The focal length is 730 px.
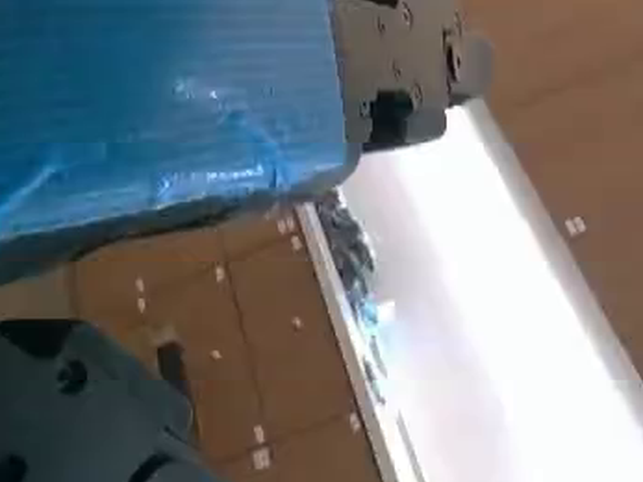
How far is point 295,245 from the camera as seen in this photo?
2367 mm

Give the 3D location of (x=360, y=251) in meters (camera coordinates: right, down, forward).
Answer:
(0.144, 0.041, 2.666)

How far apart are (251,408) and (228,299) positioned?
40.9 centimetres

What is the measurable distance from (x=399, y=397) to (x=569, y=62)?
127.3cm

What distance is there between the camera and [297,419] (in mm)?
1951

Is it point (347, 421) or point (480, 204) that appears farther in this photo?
point (480, 204)

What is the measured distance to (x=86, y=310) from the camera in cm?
241.2

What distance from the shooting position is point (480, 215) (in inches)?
101.58

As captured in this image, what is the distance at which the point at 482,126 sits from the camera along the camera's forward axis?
102.73 inches

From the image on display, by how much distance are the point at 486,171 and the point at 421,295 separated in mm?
563

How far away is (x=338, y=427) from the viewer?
1.90 meters

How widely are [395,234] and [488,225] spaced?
0.34 m

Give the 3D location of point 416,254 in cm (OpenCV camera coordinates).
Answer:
(33.7, 5.2, 258.5)

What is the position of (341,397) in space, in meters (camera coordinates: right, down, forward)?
(0.056, 0.429, 1.962)

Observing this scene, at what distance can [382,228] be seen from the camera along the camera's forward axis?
2712mm

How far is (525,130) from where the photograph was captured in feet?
7.80

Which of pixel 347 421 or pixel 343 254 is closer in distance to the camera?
pixel 347 421

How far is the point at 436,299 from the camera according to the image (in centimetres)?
243.9

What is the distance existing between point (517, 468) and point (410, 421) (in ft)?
1.18

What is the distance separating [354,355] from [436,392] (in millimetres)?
354
